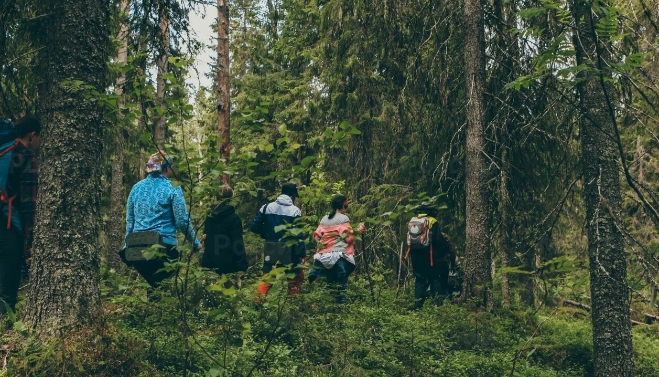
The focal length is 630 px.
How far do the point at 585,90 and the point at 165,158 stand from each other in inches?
219

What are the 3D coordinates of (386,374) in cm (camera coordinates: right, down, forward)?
(56, 188, 663)

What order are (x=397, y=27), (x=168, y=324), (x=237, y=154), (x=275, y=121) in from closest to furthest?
(x=237, y=154) < (x=168, y=324) < (x=397, y=27) < (x=275, y=121)

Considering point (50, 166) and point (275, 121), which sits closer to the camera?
point (50, 166)

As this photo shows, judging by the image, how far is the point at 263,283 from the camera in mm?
4453

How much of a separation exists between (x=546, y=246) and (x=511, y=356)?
539 centimetres

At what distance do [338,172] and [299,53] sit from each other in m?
5.90

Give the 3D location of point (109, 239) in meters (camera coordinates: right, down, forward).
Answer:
(-5.80, 1.34, 16.28)

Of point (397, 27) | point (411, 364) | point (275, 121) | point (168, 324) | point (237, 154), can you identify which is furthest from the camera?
point (275, 121)

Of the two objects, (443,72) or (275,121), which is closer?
(443,72)

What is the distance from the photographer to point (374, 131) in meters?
13.5

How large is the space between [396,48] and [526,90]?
3076 mm

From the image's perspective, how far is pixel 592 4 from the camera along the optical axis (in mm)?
4761

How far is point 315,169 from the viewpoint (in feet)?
17.3

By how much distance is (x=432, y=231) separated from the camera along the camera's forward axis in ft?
33.4

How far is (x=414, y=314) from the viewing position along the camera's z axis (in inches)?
358

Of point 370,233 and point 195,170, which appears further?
point 370,233

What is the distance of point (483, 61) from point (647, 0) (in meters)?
2.85

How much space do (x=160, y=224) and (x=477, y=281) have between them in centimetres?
526

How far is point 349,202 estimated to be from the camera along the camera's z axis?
13055 mm

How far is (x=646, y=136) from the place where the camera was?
14769mm

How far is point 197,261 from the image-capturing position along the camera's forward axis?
25.9 ft

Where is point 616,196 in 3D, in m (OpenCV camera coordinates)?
(3.41, 0.08, 8.02)
